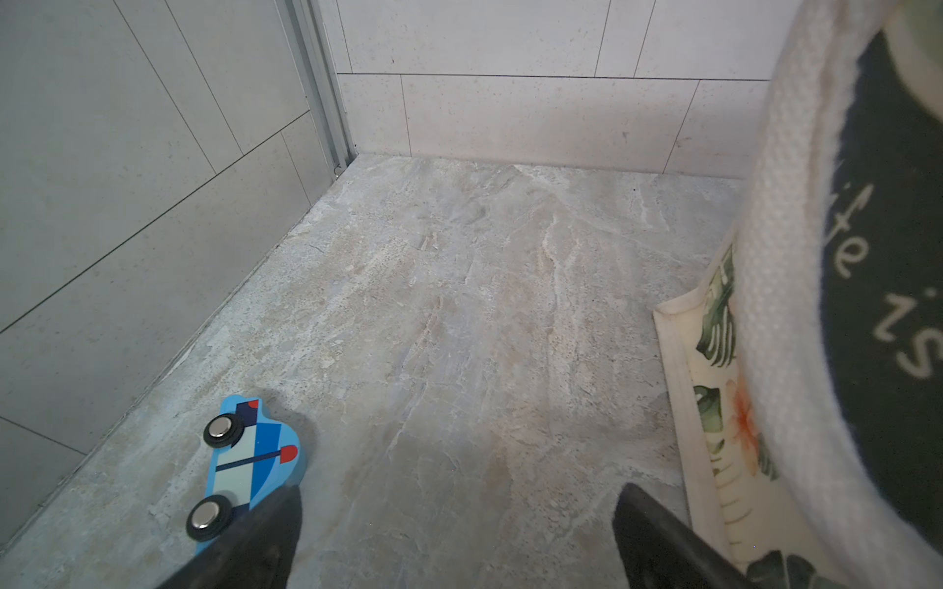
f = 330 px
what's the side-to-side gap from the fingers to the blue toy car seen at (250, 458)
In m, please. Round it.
left: 0.10

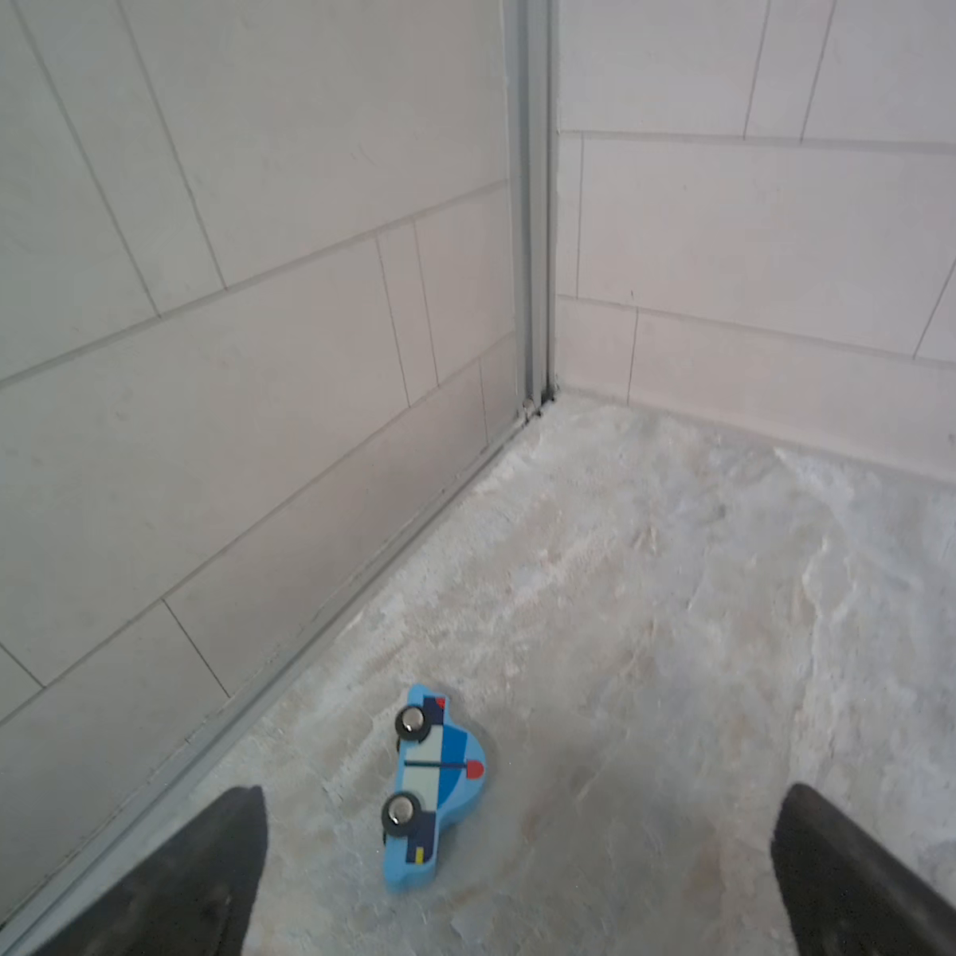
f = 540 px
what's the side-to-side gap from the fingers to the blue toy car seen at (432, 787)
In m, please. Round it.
left: 0.04

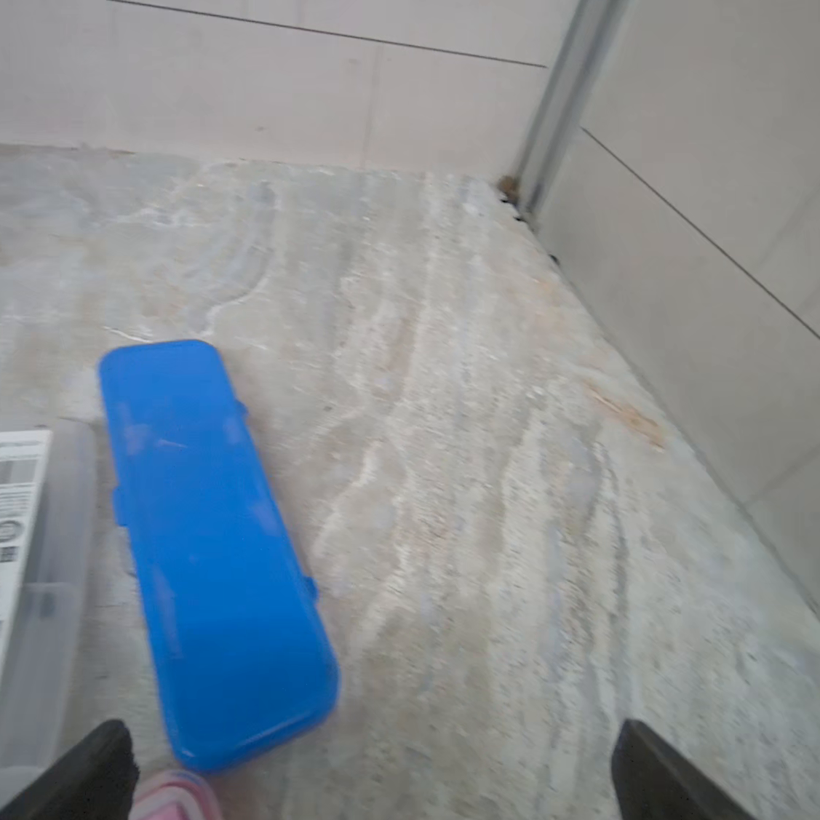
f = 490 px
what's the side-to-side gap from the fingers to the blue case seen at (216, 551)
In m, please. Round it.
left: 0.05

